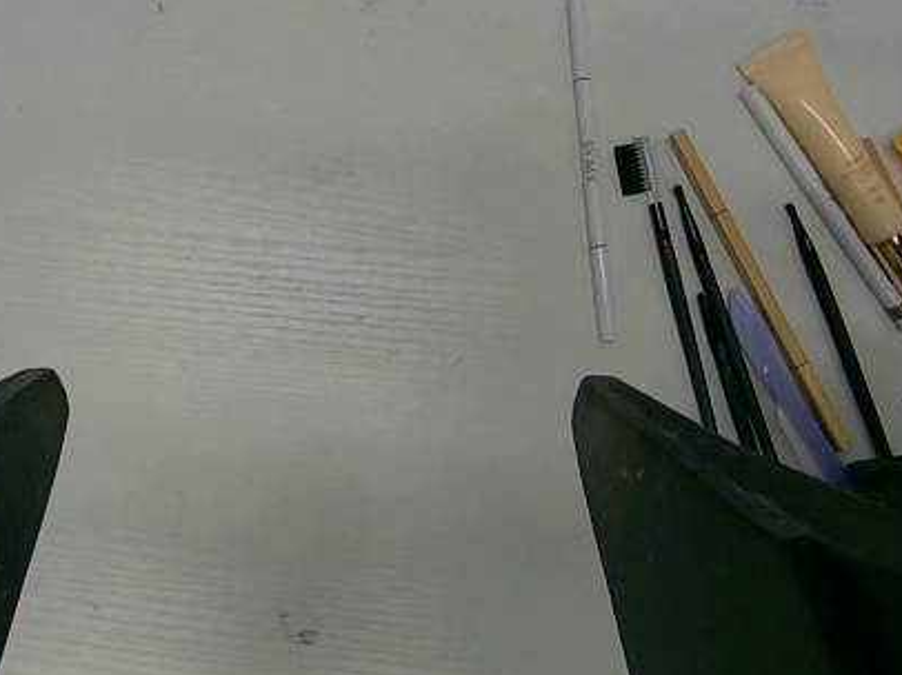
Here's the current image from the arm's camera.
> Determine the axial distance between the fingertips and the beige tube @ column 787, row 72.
9.1 inches ahead.
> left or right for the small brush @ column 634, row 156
Looks like right.
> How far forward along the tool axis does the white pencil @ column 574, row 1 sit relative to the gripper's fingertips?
10.2 inches from the fingertips.
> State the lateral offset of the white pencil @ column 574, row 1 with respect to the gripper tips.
For the white pencil @ column 574, row 1: 4.0 inches to the right.
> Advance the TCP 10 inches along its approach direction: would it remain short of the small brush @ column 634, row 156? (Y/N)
N
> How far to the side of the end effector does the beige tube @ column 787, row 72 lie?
Close to 7.6 inches to the right.
